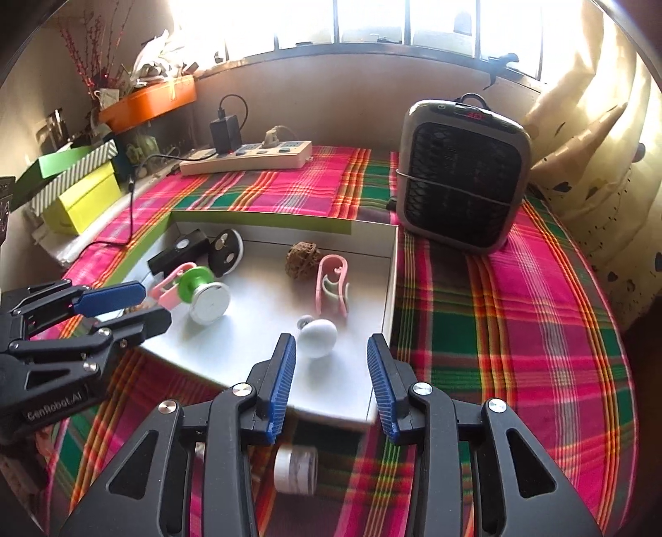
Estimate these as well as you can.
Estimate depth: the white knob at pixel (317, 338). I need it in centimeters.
14.6
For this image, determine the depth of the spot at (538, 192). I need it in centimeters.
33.3
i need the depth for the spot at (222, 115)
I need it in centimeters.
35.7
